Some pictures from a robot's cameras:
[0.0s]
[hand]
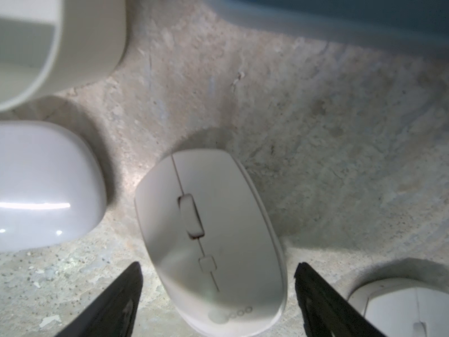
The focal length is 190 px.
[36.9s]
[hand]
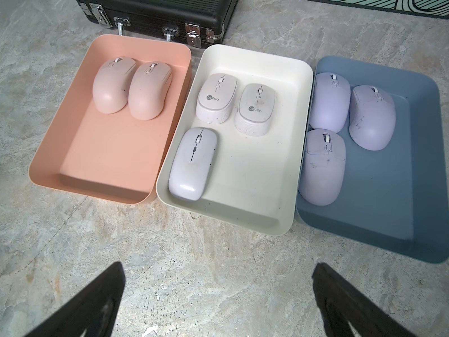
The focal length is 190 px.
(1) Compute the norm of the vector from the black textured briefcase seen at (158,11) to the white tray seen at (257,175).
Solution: ~0.32 metres
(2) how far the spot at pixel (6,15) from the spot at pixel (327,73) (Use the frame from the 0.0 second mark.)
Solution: About 0.13 metres.
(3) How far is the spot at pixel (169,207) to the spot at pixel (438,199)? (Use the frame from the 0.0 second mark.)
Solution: My estimate is 0.14 metres.
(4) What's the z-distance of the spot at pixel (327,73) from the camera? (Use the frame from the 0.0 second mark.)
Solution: Roughly 0.08 metres.
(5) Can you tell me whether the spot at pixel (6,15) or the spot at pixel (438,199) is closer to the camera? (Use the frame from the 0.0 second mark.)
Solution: It looks like the spot at pixel (6,15) is nearer.
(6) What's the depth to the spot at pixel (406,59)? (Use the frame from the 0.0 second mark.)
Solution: Close to 0.08 metres.
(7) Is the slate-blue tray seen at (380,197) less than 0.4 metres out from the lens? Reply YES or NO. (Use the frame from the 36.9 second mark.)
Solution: YES.
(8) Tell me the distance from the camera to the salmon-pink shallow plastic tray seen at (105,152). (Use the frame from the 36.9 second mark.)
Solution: Maybe 0.31 metres.
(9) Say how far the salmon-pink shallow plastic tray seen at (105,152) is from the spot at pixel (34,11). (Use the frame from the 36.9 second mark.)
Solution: roughly 0.41 metres
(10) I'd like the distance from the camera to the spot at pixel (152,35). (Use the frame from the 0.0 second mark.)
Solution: About 0.07 metres from the camera.
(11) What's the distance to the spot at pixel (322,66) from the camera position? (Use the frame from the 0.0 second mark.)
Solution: Roughly 0.08 metres.
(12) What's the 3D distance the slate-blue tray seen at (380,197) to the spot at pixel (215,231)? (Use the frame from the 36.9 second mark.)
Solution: That's roughly 0.25 metres.
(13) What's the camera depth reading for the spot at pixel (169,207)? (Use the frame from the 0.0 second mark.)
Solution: Roughly 0.08 metres.
